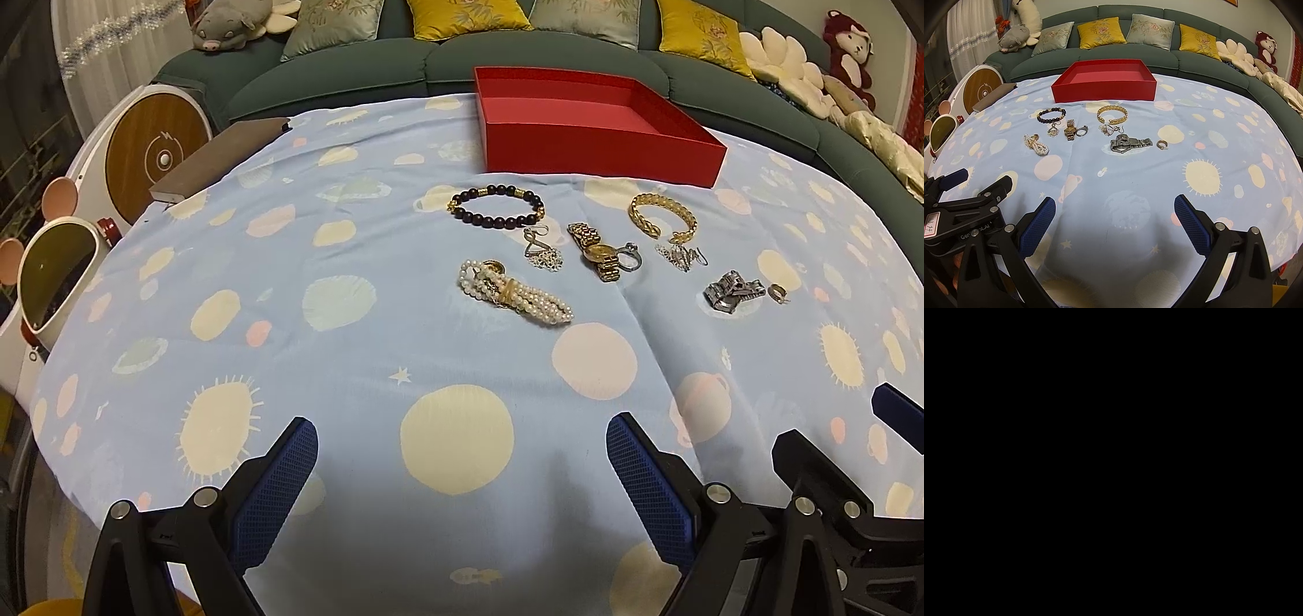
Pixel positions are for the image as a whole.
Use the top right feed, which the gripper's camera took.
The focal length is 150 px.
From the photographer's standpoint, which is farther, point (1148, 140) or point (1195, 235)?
point (1148, 140)

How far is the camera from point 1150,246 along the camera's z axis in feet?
0.422

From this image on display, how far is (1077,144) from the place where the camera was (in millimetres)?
231

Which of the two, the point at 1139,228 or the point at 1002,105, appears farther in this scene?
the point at 1002,105

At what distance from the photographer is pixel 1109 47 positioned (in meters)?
0.919

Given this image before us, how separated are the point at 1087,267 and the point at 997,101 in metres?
0.597

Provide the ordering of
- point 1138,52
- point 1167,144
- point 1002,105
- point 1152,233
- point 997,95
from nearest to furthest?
point 1152,233 → point 1167,144 → point 1002,105 → point 997,95 → point 1138,52

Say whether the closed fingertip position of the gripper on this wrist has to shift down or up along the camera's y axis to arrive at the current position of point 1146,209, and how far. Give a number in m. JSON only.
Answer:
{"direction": "down", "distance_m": 0.028}

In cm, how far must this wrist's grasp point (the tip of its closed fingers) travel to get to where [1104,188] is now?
5.1

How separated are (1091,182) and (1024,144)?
0.521 ft

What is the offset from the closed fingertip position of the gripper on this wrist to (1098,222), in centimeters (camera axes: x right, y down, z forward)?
(-1.8, 4.0, 2.0)

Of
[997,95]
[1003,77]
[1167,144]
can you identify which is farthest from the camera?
[1003,77]

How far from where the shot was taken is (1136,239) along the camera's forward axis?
0.135 metres

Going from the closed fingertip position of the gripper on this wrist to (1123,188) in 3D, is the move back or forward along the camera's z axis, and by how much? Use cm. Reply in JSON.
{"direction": "forward", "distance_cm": 4.9}

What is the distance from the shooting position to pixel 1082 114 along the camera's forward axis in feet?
0.945

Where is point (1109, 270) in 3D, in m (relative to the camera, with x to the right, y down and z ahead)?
(-0.004, 0.118, 0.113)

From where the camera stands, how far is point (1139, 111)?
0.941ft

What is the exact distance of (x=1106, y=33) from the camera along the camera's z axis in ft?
3.215

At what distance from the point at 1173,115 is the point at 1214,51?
52.34 inches

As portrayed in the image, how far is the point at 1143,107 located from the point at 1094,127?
0.375 ft

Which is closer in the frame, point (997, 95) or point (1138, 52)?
point (997, 95)

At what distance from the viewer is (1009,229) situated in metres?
0.060

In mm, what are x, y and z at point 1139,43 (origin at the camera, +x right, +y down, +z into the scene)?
(236, -1002, 1033)

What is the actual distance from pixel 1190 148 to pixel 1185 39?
1.380 meters

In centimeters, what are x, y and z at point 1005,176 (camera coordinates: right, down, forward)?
(-11.7, 2.5, 12.5)

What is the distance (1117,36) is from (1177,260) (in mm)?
1474

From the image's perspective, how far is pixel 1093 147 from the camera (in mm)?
226
